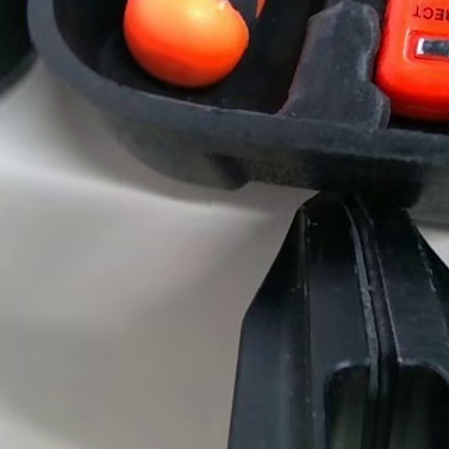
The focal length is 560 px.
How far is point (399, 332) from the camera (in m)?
0.060
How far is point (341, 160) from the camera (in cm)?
7.4
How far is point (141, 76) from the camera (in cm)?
10.2
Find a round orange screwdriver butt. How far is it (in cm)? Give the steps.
Location: (185, 31)
Endpoints: (126, 4), (238, 60)
Apparent span = √((238 − 126)² + (60 − 4)²) = 125 px
Real span ≈ 2.2 cm
Distance from the camera = focal length × real span / apparent span = 560 × 2.2 / 125 = 9.9 cm
